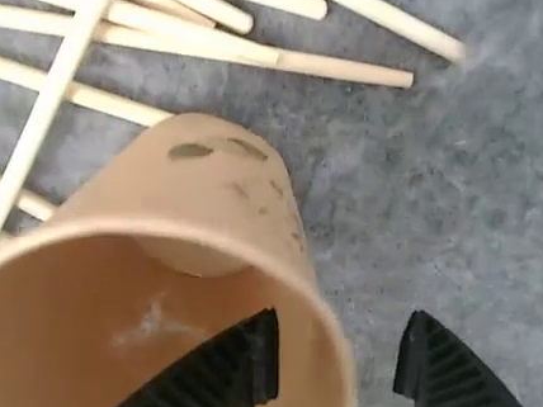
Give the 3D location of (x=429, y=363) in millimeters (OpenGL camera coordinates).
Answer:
(30, -31, -106)

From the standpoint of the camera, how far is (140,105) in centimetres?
17.4

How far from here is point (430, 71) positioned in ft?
0.56

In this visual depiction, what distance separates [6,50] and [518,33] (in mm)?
148

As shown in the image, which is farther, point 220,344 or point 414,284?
point 414,284

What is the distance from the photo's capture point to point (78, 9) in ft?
0.53

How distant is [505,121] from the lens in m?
0.17

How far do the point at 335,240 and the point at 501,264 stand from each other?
0.185ft

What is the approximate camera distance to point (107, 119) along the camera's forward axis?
180 millimetres

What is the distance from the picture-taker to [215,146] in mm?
143

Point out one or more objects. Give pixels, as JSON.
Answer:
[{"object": "tipped paper cup", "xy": [189, 249]}]

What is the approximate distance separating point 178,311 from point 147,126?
5.8 centimetres

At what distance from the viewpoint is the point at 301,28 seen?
6.63 inches

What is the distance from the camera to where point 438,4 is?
0.16 metres

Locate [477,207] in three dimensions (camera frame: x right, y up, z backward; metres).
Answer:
(0.066, -0.001, -0.180)

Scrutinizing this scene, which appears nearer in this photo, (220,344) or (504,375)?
(220,344)

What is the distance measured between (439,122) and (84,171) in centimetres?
11.1
